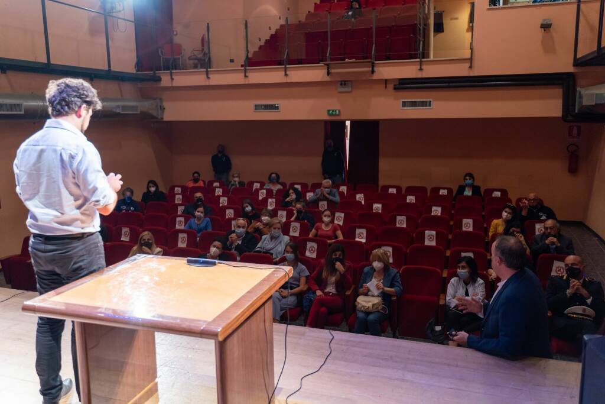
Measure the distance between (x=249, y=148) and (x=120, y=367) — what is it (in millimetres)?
9951

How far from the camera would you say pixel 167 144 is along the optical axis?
12094mm

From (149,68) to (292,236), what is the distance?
5.77 metres

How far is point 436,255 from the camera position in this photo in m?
5.29

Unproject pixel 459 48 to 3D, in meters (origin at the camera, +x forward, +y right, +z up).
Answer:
(7.93, 2.64, 2.57)

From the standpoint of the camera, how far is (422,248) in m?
5.33

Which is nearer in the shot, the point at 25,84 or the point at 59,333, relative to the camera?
the point at 59,333

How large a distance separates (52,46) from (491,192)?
8458 millimetres

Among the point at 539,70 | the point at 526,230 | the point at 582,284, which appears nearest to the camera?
the point at 582,284

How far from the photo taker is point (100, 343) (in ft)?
6.69

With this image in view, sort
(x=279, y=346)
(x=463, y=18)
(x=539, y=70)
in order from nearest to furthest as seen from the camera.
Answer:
1. (x=279, y=346)
2. (x=539, y=70)
3. (x=463, y=18)

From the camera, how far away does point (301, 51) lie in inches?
352

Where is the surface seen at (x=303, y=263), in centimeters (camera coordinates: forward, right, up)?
(518, 1, -67)

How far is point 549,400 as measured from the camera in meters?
2.49

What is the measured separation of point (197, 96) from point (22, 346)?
24.7 feet

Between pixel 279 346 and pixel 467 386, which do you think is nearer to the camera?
pixel 467 386

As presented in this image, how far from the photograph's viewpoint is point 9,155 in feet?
25.3

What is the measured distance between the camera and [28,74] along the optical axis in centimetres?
774

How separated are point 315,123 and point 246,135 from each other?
1793mm

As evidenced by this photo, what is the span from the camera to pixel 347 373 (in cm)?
279

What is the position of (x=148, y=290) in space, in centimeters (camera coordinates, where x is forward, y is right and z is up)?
(200, -66, -37)

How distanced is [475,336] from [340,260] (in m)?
2.05

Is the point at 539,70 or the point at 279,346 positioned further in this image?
the point at 539,70
